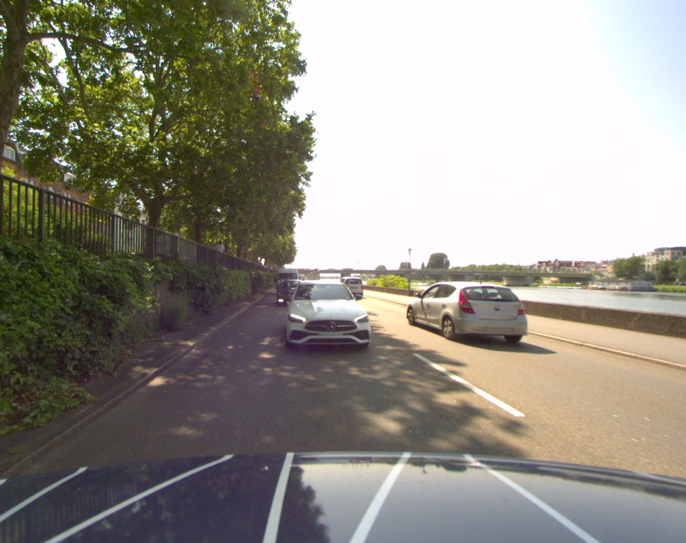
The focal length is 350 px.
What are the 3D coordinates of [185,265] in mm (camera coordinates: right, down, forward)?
(-5283, -215, 10812)

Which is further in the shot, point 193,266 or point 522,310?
point 193,266

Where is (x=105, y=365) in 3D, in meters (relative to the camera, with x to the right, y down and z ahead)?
(-3.59, 1.41, 4.69)

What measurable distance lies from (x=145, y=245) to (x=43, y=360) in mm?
4541

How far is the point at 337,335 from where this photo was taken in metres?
7.45

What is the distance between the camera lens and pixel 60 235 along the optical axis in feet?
15.2

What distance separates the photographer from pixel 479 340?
25.2 feet

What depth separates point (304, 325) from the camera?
6900mm

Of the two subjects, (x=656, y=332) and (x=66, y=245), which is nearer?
(x=66, y=245)

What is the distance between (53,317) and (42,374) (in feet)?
2.26

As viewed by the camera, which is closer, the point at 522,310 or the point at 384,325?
the point at 522,310

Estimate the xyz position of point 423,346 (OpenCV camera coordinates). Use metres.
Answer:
(1.89, 1.84, 8.85)

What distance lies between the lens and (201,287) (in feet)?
36.4

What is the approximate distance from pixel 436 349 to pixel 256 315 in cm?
847

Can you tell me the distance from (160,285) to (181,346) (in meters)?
1.59

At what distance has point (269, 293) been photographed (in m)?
32.5

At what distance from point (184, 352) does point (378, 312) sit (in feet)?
37.4

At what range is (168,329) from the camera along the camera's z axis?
8.39m

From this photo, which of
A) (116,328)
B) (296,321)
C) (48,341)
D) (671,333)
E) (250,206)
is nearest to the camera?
(48,341)

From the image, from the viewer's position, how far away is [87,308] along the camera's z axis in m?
4.48

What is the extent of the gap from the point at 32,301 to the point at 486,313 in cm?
765

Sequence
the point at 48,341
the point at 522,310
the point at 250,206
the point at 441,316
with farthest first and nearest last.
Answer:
the point at 250,206, the point at 441,316, the point at 522,310, the point at 48,341

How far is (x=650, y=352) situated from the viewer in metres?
8.90
